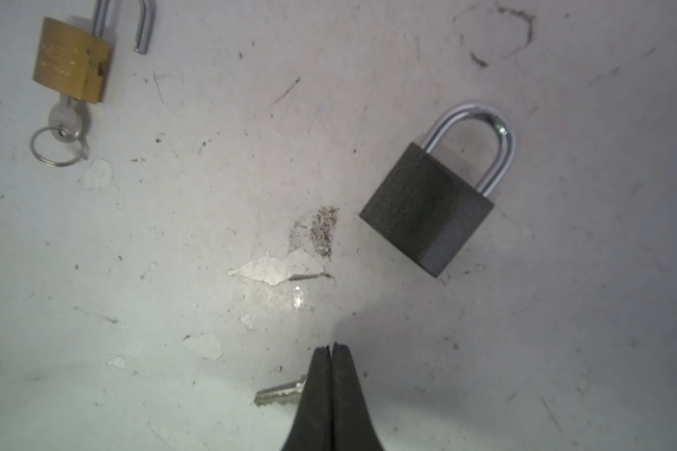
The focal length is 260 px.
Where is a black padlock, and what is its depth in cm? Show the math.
Pixel: (425, 210)
Endpoints: (396, 246), (500, 113)
Apparent span = √((500 − 396)² + (246 − 113)²) = 169 px
Actual span ≈ 5.4 cm
Distance = focal length × actual span ÷ apparent span = 260 × 5.4 ÷ 169 = 8.3 cm
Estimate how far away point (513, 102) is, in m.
0.087
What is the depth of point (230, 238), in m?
0.106
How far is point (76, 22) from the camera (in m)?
0.111
